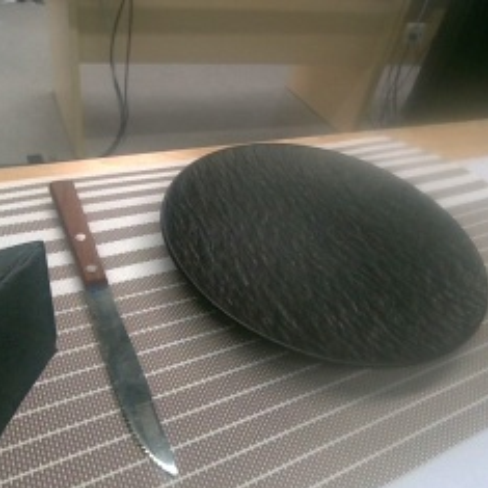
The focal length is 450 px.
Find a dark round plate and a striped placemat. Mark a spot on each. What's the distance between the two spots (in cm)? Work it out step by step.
Dark round plate: at (318, 250), depth ~ 29.6 cm
Striped placemat: at (289, 424), depth ~ 21.0 cm
Offset across the image ~ 8.7 cm
Depth offset = 29.6 - 21.0 = 8.6 cm
Total distance = sqrt(offset across the image**2 + depth offset**2) = sqrt(8.7**2 + 8.6**2) = 12.2 cm
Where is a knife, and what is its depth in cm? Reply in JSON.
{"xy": [129, 385], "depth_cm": 20.9}
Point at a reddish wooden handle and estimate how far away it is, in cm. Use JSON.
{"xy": [69, 206], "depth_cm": 28.9}
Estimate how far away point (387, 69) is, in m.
1.83
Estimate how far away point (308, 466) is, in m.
0.20
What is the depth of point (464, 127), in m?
0.57
